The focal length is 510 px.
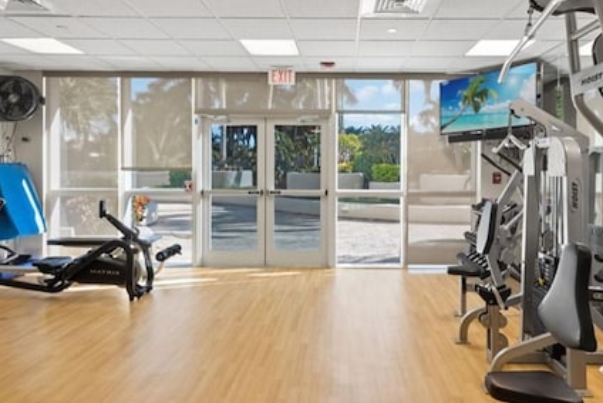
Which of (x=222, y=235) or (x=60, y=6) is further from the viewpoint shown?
(x=222, y=235)

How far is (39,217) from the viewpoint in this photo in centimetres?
650

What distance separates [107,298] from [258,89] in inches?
126

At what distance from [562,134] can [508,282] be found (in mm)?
2827

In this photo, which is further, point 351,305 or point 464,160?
point 464,160

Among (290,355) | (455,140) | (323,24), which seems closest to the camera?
(290,355)

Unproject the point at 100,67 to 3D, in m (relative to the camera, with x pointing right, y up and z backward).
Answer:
(-2.57, 1.72, -6.66)

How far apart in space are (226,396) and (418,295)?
2.85 meters

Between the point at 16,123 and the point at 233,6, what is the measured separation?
4.33 meters

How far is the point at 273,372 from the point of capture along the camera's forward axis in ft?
11.1

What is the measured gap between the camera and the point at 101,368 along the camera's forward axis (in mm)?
3545

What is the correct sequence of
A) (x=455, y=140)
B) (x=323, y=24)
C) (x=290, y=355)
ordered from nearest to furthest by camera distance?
(x=290, y=355), (x=323, y=24), (x=455, y=140)

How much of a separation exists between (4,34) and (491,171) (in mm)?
5676

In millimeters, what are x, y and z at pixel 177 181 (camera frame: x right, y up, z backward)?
(-1666, 278, -7017)

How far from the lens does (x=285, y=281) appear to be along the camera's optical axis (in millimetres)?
6053

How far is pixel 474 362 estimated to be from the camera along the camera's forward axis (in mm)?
3496

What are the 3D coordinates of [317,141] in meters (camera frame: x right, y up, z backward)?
(0.23, 0.82, -6.88)

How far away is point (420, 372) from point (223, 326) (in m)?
1.76

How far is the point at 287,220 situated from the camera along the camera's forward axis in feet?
22.9

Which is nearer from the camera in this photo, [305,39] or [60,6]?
[60,6]

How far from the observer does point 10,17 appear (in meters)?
4.53

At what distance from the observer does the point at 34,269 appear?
221 inches

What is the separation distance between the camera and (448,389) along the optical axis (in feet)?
10.1
